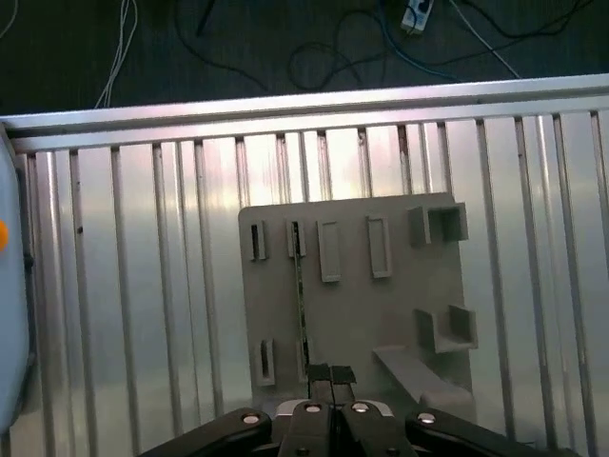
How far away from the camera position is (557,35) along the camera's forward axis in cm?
126.9

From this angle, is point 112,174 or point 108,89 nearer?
point 112,174

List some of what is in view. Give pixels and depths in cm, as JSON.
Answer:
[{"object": "slatted table", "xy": [143, 286], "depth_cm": 35.6}, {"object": "grey fixture plate", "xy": [399, 286], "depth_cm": 35.5}]

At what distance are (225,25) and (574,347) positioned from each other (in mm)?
1262

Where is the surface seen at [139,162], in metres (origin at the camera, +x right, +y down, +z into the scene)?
(-0.157, -0.069, 0.360)

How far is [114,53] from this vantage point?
1202mm

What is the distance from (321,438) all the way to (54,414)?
1.198 feet

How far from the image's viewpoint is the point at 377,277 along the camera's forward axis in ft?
1.164

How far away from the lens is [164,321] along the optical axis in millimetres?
355

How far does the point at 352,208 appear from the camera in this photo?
356mm

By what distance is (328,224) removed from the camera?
0.347 metres

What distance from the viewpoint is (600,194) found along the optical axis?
1.232 feet

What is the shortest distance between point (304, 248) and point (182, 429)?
8.12 inches

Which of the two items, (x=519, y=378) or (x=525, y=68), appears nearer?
(x=519, y=378)

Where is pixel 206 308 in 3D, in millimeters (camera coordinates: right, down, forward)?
(-91, 71, 359)

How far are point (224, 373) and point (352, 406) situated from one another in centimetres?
26.2

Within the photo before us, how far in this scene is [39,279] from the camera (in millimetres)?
353
